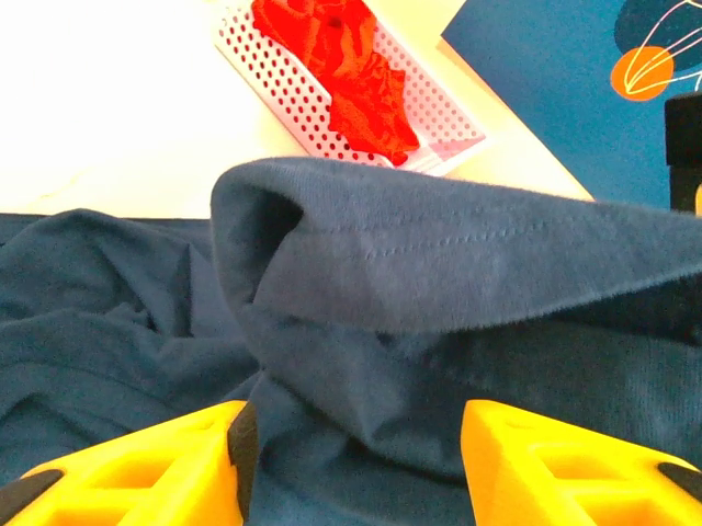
### What distance separates the surface at column 193, row 374 from the camera?
A. 0.19 metres
B. 0.28 metres
B. 0.28 metres

### In this image, is the surface at column 132, row 198 over 0.2 metres away from the camera?
A. No
B. Yes
B. Yes

### How far is the surface at column 171, row 429 from me, looking through this camera?
A. 0.04 metres
B. 0.17 metres
C. 0.08 metres
C. 0.08 metres

### Is the surface at column 466, row 169 less than 0.9 metres from the camera?
A. Yes
B. No
A. Yes

### At what distance from the camera does the surface at column 111, row 119 appear?
A. 0.72 metres
B. 0.40 metres
B. 0.40 metres

### Let me check the distance from the surface at column 189, row 270 to the surface at column 305, row 111.
A. 0.12 metres
B. 0.25 metres
B. 0.25 metres

### how far is the surface at column 466, row 169 from the surface at column 132, row 198 in real life
A. 0.24 metres
B. 0.06 metres
C. 0.12 metres
D. 0.49 metres
D. 0.49 metres

